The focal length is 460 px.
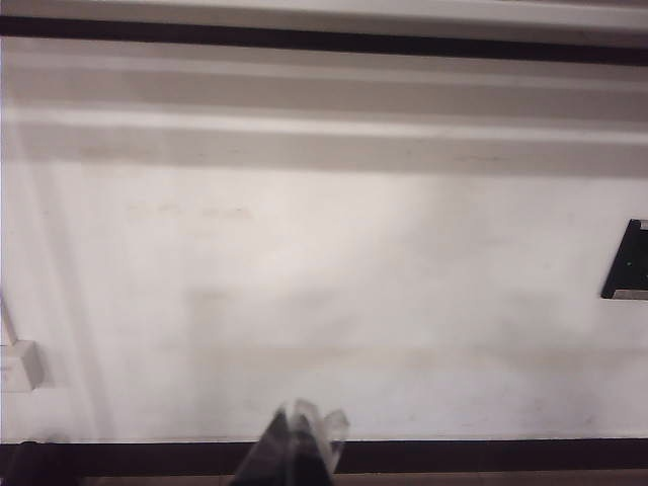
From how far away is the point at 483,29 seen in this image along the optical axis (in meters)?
0.54

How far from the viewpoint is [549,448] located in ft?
3.29

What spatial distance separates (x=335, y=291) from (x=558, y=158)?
15.33 inches

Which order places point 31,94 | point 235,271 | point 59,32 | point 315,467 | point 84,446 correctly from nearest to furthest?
point 315,467 → point 59,32 → point 31,94 → point 235,271 → point 84,446

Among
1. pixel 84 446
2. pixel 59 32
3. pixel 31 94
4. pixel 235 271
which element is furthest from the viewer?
pixel 84 446

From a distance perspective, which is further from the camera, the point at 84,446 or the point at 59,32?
the point at 84,446

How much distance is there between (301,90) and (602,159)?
448 millimetres

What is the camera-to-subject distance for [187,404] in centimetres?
86.9

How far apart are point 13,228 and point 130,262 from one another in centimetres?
16.3

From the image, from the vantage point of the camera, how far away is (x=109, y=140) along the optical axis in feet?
2.00

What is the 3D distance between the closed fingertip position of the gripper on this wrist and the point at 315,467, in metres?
0.02

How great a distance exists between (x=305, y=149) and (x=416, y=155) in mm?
157

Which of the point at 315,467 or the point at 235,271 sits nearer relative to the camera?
the point at 315,467

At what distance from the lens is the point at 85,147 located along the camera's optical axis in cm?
61.2

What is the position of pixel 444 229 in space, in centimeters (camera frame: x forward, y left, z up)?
(71.3, -17.4, 2.3)

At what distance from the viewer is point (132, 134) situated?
0.61 m

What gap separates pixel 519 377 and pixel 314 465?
0.92 meters

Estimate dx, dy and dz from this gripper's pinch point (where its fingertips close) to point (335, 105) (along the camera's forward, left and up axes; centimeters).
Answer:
(51.0, -1.3, 22.0)

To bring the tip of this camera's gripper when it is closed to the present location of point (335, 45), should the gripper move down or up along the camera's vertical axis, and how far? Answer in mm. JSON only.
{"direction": "up", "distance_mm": 218}

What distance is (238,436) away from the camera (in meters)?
0.93

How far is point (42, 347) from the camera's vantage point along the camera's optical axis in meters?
0.77

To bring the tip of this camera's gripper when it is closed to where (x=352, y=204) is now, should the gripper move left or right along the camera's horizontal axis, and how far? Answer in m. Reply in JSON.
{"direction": "right", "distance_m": 0.039}

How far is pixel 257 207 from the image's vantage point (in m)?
0.67

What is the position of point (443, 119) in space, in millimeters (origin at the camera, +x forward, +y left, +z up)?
(625, -151, 169)

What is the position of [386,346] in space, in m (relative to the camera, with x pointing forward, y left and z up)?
(0.827, -0.097, -0.185)

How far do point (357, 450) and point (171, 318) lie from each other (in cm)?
48.7

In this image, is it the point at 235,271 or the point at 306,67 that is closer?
the point at 306,67
